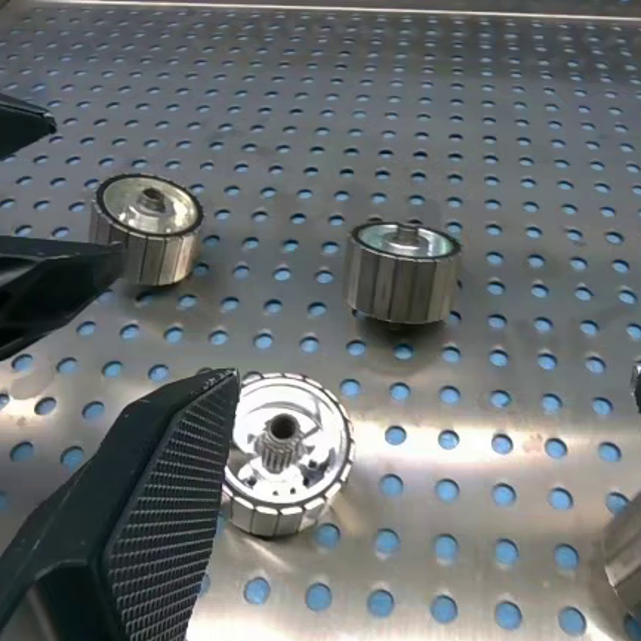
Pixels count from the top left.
- What's the metal roller located at (142, 212)'s width?
- 3.5 cm
- How far is the metal roller located at (142, 212) from where the picture was taken?
- 20.4 cm
